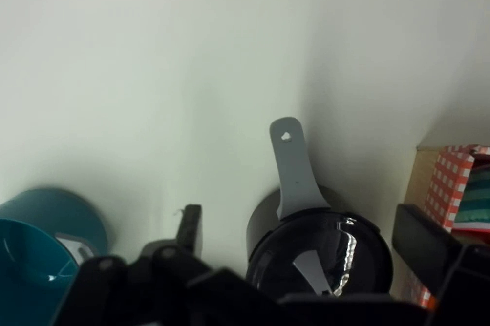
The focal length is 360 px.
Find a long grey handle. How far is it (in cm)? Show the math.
Pixel: (296, 174)
Edge pixels: (280, 118), (303, 210)
Size in pixels = √((303 - 280)² + (210 - 118)²) = 95 px
Real size ≈ 7.5 cm
Distance = focal length · real size / size in pixels = 360 · 7.5 / 95 = 28.4 cm
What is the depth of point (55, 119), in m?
0.327
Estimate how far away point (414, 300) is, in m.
0.279
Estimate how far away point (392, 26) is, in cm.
30.3
